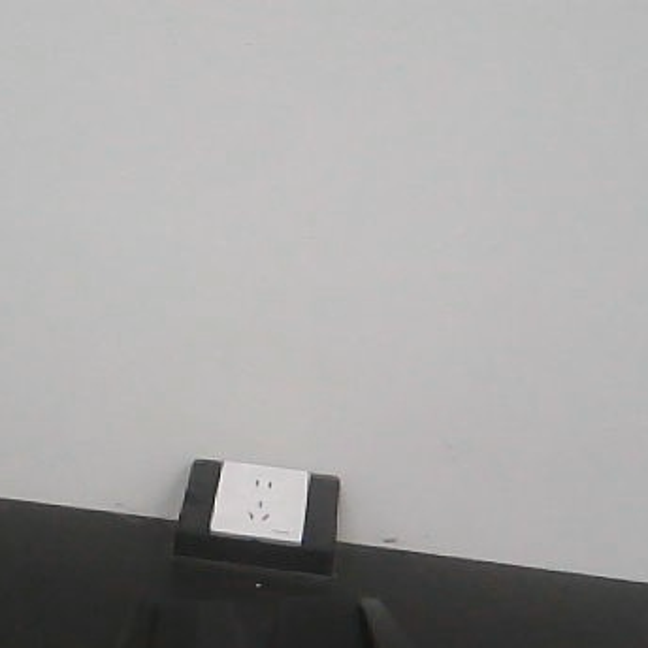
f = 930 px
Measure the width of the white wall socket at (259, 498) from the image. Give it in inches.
It's about 3 in across.
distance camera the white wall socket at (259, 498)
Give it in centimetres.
Roughly 88 cm from the viewpoint.
